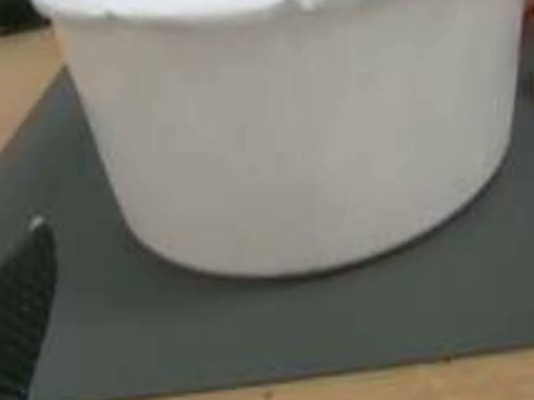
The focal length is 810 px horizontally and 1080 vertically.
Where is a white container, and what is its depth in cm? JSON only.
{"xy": [291, 28], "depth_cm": 27.5}
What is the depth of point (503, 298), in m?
0.291
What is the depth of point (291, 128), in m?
0.292
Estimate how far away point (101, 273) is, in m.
0.341
